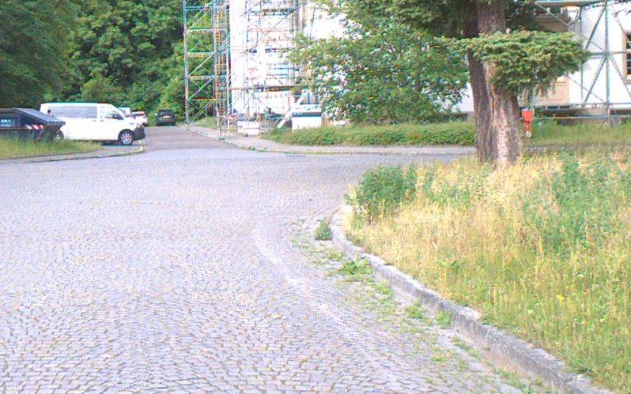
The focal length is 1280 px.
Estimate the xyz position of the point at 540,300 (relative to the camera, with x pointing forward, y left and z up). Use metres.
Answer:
(9.39, -1.58, -0.69)

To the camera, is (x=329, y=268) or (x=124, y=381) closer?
(x=124, y=381)

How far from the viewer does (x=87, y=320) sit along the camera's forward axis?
957 cm

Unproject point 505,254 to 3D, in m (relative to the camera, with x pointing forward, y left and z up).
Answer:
(10.84, -1.55, -0.45)

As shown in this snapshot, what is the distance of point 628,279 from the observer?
930 centimetres

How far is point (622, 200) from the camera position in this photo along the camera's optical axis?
1330 centimetres

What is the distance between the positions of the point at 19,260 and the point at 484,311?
6.35 meters

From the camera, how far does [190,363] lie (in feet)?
26.0

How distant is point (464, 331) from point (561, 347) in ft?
5.13

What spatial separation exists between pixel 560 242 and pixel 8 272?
5491 millimetres

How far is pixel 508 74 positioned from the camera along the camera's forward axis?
2031 cm

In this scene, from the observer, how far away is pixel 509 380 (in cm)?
786

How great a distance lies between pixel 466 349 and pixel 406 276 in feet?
9.53

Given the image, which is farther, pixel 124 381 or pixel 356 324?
pixel 356 324

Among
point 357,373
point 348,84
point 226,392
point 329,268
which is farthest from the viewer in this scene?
point 348,84

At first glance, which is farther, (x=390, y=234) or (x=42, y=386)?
(x=390, y=234)

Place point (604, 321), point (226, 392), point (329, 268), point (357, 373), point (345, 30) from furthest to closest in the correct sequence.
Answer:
point (345, 30), point (329, 268), point (604, 321), point (357, 373), point (226, 392)

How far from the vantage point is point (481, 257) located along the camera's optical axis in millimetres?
11426

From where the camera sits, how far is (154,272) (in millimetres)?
12542

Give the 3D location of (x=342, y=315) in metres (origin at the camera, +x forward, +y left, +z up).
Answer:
(9.94, -0.20, -0.86)

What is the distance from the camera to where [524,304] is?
9.29m

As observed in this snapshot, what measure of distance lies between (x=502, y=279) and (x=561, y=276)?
77cm

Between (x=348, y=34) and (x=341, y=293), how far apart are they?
39726 mm
